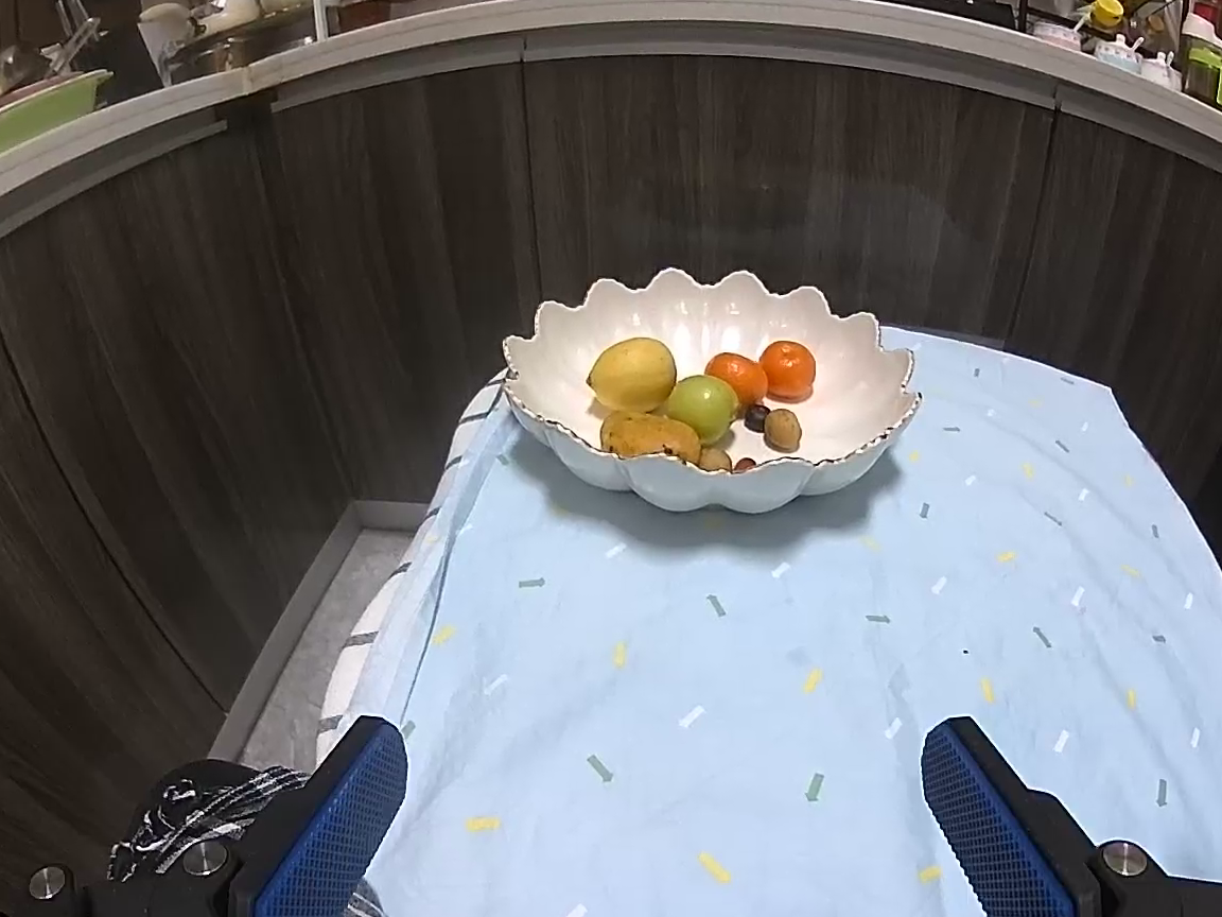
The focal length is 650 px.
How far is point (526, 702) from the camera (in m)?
0.300
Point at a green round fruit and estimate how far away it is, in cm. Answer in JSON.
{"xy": [703, 399], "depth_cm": 41.5}
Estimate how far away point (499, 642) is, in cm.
32.7
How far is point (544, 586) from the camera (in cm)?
35.7
